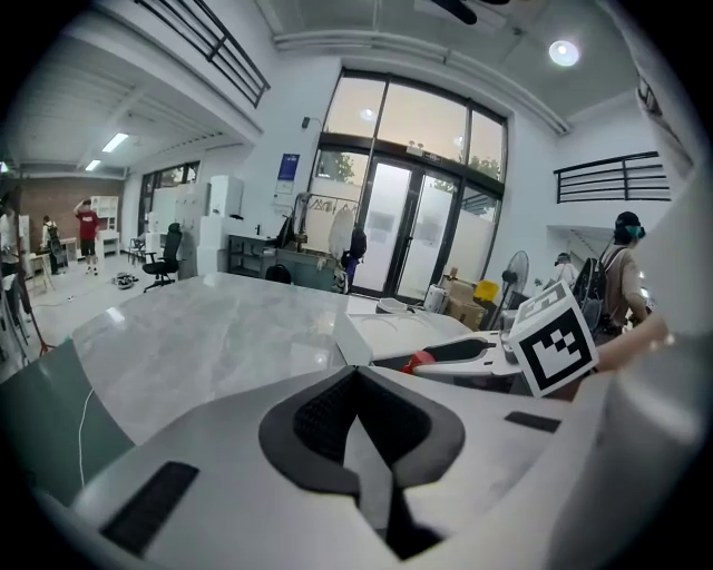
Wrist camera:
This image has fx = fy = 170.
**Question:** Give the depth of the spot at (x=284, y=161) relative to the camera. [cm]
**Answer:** 221 cm

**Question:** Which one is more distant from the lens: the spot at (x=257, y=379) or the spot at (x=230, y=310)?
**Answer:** the spot at (x=230, y=310)

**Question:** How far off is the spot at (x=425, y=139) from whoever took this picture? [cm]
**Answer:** 229 cm

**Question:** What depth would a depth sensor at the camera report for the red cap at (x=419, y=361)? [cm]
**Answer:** 20 cm

